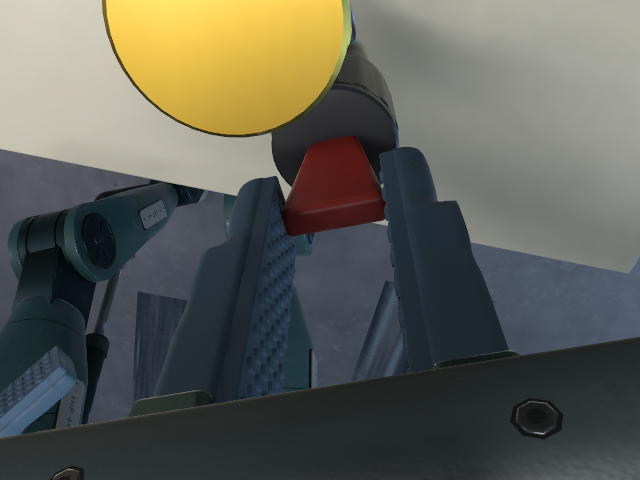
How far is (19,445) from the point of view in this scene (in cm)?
7.2

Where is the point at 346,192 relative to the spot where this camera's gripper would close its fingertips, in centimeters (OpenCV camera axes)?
(0.2, 0.0, -1.2)

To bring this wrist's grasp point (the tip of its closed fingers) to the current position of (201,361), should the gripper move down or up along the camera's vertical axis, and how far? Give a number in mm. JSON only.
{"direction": "down", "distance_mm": 30}

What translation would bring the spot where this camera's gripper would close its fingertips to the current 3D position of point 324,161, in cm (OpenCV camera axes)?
(-0.3, -1.0, 0.5)

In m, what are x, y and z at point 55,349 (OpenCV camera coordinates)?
(-0.103, 0.043, 0.231)

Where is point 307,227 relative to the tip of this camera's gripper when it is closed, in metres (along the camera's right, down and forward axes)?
(-0.007, 0.008, -0.010)

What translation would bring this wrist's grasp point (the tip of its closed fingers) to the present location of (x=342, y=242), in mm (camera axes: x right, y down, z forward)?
(46, 17, 1182)

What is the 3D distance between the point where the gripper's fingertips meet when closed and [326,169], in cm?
0.8

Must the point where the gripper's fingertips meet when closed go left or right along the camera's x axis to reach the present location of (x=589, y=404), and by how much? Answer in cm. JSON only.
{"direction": "right", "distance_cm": 2.2}

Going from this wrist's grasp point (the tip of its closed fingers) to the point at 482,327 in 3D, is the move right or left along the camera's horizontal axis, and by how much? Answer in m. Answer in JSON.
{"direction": "right", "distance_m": 0.019}

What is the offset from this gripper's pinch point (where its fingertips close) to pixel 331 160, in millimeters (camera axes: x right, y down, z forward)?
(-1, -10, 4)

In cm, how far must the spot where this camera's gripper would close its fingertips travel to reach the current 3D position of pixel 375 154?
2.7

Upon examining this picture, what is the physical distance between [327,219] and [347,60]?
0.214 ft

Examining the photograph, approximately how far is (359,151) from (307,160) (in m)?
0.01

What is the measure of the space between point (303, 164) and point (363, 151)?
0.054 ft

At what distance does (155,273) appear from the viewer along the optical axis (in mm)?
1398

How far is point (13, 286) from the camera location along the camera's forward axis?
143.3cm

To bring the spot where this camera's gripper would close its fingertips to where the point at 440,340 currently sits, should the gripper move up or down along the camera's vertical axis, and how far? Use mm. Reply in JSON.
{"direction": "down", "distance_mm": 26}

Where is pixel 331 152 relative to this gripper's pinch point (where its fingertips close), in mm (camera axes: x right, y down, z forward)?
(-1, -13, 9)

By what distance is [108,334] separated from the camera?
1.51 m
